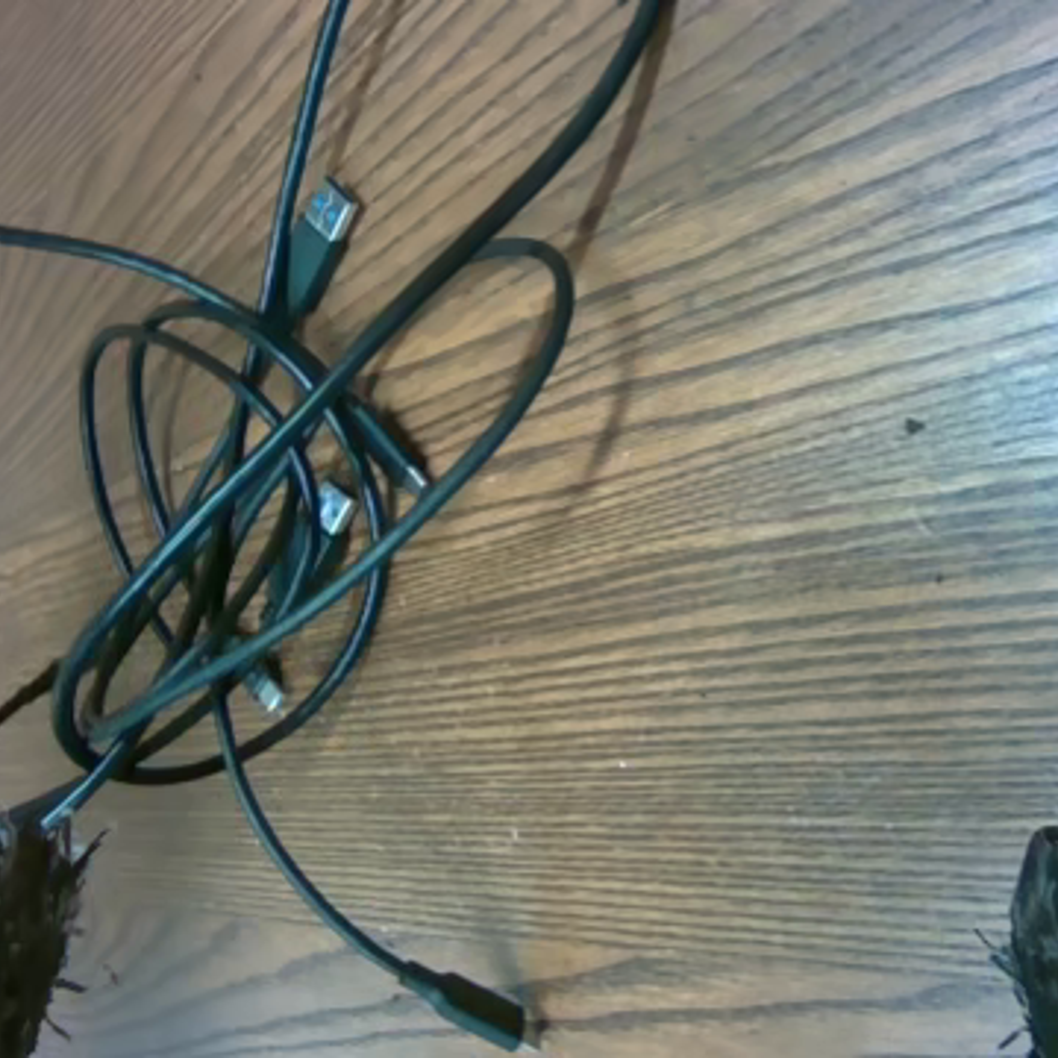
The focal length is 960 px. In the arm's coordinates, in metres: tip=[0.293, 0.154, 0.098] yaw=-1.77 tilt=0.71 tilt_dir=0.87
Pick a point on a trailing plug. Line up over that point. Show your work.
Trailing plug: pixel (477, 1015)
Spot straight below the gripper: (901, 658)
Gap right in the image ≈ -0.105 m
Gap up in the image ≈ -0.114 m
Image right, in the arm's axes = (cos(yaw), sin(yaw)) = (cos(-1.77), sin(-1.77)) = (-0.198, -0.980)
Image up, in the arm's axes = (-sin(yaw), cos(yaw)) = (0.980, -0.198)
Move = gap right × image right + gap up × image up = -0.105 × (-0.198, -0.980) + (-0.114) × (0.980, -0.198) = (-0.091, 0.125) m
New position = tip + move = (0.293, 0.154) + (-0.091, 0.125) = (0.202, 0.279) m
Length of the move = √((-0.091)² + 0.125²) = 0.155 m
Lined up before moving (within 0.02 m)? 0.155 ≥ 0.02, so no
